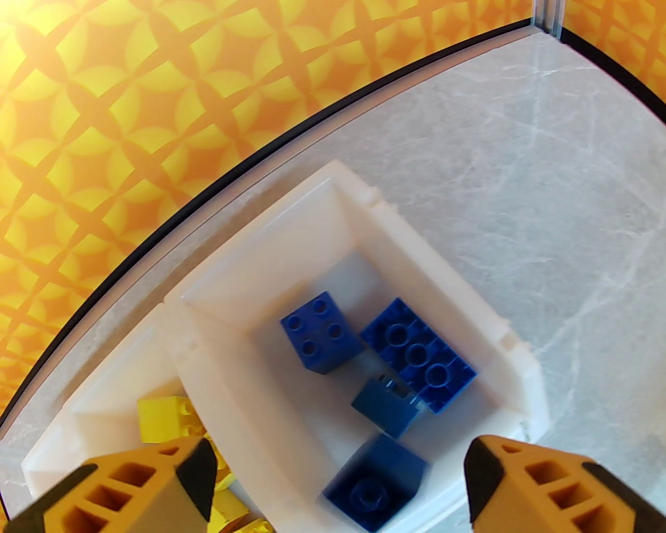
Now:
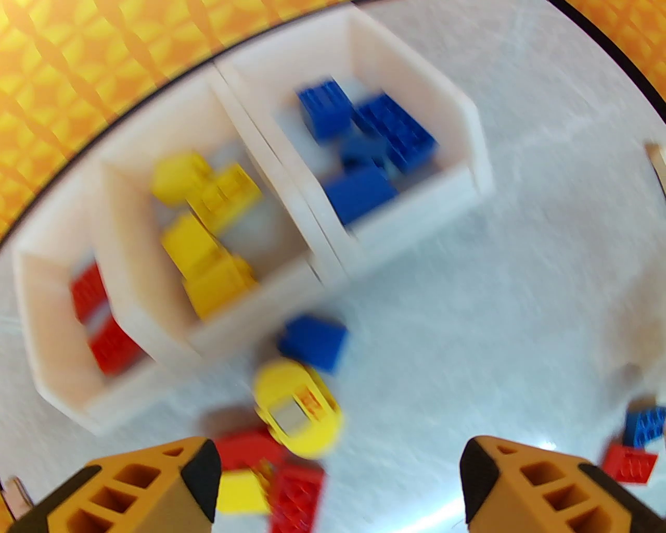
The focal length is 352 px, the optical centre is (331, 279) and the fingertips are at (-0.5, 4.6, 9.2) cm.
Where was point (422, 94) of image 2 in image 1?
[459, 325]
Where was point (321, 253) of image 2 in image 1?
out of view
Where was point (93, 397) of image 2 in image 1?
out of view
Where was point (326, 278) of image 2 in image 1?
out of view
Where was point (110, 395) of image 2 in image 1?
out of view
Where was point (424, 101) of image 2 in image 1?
[462, 332]
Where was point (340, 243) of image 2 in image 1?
out of view
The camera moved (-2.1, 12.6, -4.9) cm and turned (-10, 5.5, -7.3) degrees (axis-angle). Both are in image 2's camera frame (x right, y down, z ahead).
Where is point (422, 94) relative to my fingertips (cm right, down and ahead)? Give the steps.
Match in image 1: (459, 325)
Lens distortion: too large to triangulate
Depth by eye ~ 20.8 cm
Right of the camera ~ 6.3 cm
Down from the camera ~ -12.6 cm
Offset = (right, down, depth) - fingertips = (6.3, -12.6, 20.8) - (-0.5, 4.6, 9.2) = (6.8, -17.2, 11.6) cm
Would closing now pinch that exact spot? no
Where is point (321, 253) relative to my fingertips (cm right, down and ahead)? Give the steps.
Match in image 1: out of view, so can't triangulate
Depth by eye ~ 19.7 cm
Right of the camera = (x - centre x) * depth / focal length = (321 - 331) * 19.7 / 352 = -0.6 cm
Down from the camera = (y - centre y) * depth / focal length = (253 - 279) * 19.7 / 352 = -1.5 cm
Offset = (right, down, depth) - fingertips = (-0.6, -1.5, 19.7) - (-0.5, 4.6, 9.2) = (-0.1, -6.1, 10.5) cm
Would closing now pinch that exact spot? no
